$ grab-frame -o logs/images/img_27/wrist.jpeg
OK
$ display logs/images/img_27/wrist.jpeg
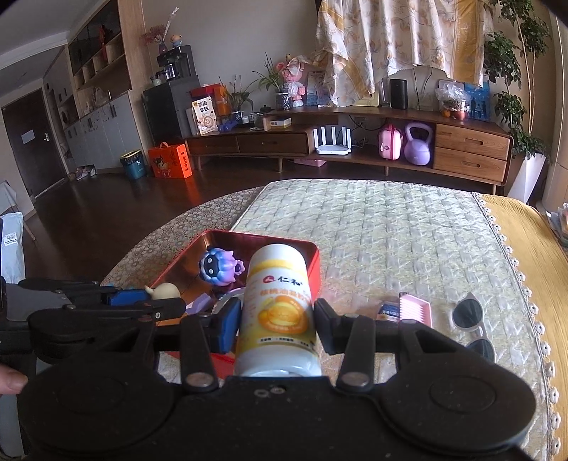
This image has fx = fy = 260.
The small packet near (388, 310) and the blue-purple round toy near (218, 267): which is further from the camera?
The blue-purple round toy

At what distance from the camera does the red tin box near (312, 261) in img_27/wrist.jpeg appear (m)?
Approximately 0.31 m

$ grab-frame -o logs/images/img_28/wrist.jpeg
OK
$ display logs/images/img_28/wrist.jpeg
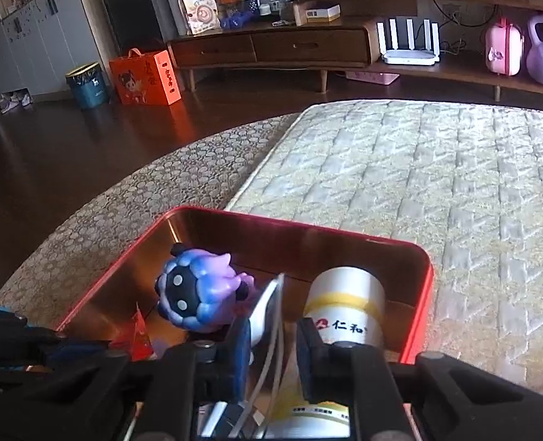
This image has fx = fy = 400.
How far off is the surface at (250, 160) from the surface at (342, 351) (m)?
Approximately 0.37 m

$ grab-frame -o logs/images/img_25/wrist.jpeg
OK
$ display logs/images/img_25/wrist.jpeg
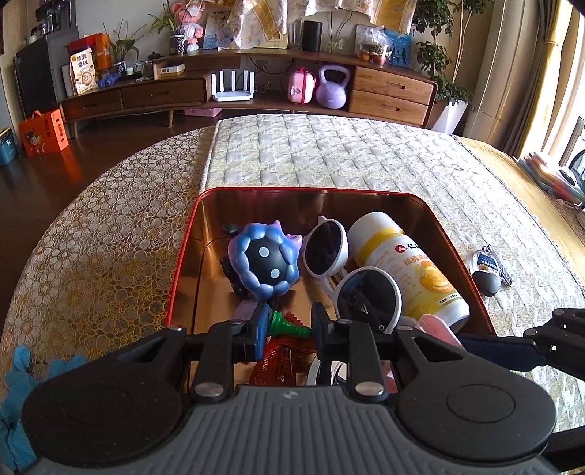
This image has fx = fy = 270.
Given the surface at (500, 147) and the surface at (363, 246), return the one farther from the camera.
The surface at (500, 147)

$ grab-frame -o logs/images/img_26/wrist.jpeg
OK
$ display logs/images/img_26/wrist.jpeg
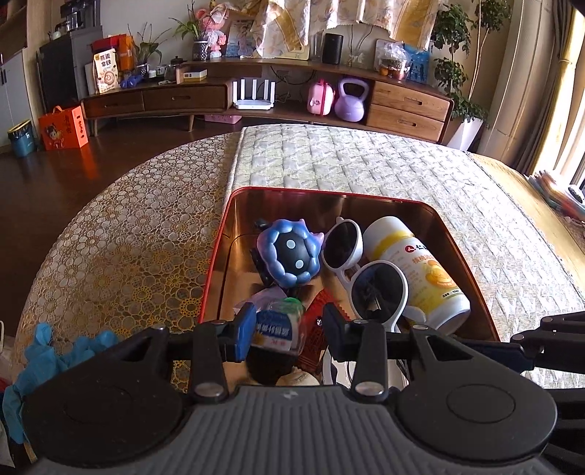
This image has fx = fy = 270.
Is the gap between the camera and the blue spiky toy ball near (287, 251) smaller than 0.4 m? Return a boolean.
True

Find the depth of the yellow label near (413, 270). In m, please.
Approximately 0.18 m

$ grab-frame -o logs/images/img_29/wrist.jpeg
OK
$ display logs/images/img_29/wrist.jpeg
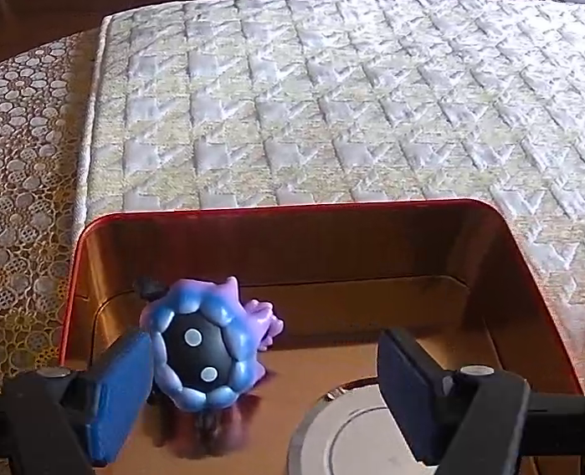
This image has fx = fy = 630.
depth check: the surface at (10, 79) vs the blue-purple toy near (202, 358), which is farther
The surface at (10, 79)

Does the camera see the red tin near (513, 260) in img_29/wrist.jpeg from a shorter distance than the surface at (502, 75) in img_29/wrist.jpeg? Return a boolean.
True

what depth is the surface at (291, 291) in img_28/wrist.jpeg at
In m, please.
Approximately 0.27 m

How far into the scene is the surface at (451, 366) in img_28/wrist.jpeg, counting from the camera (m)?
Approximately 0.08 m

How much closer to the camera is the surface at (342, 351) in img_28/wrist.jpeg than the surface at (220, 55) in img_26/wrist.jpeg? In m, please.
1.33 m

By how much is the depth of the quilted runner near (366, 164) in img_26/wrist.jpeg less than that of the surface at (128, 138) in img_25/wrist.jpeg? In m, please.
1.01 m

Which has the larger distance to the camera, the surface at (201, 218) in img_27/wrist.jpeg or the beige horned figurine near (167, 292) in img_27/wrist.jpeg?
The surface at (201, 218) in img_27/wrist.jpeg

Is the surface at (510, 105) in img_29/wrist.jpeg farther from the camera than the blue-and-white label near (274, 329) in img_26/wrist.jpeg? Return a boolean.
True

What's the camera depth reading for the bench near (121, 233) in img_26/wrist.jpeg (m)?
Approximately 0.26 m

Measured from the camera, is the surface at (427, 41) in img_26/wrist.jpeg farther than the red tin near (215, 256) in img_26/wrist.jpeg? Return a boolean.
True

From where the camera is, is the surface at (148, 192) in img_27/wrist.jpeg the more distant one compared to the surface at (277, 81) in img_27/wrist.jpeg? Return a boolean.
True

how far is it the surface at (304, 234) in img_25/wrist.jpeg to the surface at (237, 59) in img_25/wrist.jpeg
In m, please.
Approximately 1.60 m

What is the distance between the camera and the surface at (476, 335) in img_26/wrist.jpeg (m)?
Approximately 0.15 m

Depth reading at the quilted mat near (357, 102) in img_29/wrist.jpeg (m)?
Approximately 0.42 m

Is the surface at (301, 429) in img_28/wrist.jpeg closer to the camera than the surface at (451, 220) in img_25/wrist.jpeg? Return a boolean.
True

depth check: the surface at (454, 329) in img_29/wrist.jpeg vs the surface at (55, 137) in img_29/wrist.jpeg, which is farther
The surface at (55, 137) in img_29/wrist.jpeg

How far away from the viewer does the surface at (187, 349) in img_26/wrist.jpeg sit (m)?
Approximately 0.09 m

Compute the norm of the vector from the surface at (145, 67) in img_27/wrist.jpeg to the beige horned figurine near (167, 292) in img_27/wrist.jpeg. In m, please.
Approximately 2.99 m

